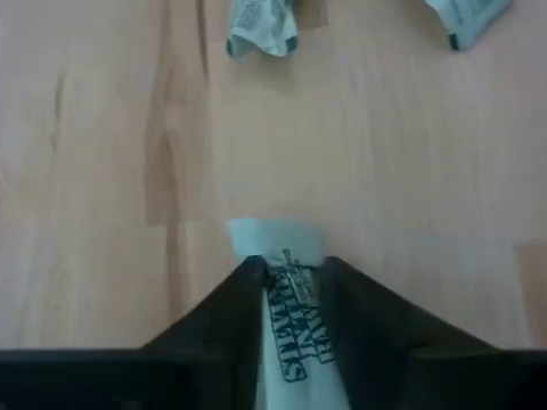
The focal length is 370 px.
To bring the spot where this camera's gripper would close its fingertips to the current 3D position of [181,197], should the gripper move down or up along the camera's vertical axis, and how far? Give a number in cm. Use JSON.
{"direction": "up", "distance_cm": 2.3}

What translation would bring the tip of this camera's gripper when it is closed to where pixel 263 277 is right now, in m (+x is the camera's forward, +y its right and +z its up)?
(-0.011, -0.009, 0.001)

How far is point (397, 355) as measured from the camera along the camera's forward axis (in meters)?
0.061

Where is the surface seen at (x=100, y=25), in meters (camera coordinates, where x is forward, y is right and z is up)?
(0.135, -0.065, 0.067)

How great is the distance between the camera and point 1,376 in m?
0.034

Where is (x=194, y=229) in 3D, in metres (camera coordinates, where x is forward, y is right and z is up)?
(0.117, -0.025, -0.008)

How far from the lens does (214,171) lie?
120 millimetres

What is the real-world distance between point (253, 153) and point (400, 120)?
48mm

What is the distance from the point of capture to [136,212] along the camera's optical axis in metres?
0.120

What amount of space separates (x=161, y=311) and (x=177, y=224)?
0.027 meters

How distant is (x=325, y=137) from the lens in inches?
4.71

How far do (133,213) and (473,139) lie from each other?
110 millimetres

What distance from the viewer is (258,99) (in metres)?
0.124

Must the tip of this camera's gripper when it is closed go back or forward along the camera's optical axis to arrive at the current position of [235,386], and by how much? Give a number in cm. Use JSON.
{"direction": "back", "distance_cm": 5.2}

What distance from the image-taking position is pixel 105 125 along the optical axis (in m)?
0.127

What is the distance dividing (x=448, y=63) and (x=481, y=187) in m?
0.042

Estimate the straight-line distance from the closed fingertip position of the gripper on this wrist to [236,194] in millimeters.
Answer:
31

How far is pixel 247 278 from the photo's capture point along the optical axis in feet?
0.290

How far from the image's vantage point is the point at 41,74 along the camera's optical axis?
13.3 cm

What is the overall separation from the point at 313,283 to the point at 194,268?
39 millimetres

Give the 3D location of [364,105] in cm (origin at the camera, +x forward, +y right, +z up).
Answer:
(12.1, 2.9, 3.2)
